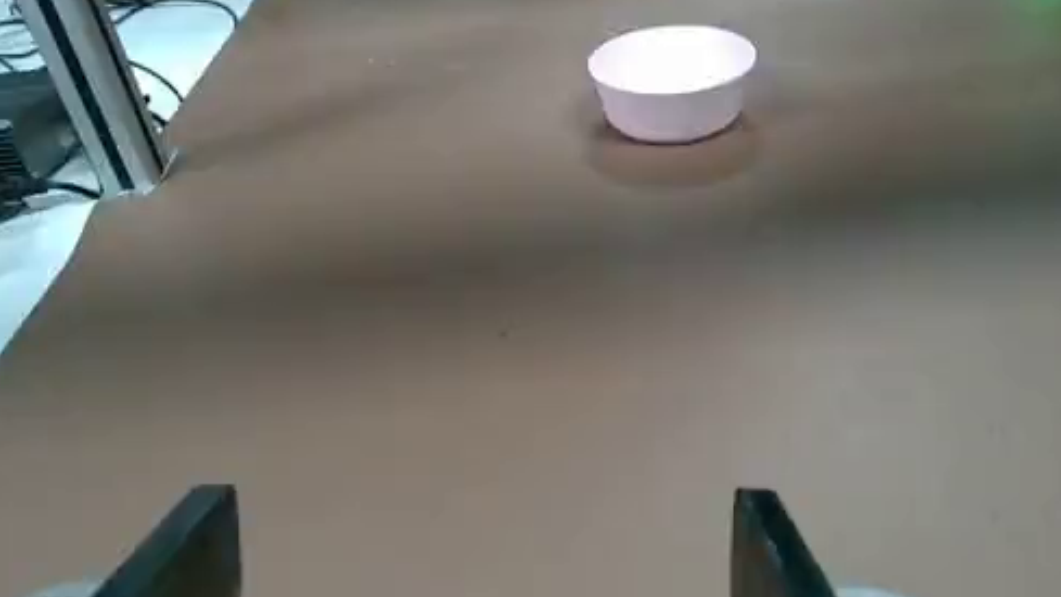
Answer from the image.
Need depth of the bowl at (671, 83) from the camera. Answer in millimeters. 617mm.
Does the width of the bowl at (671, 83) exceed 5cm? Yes.
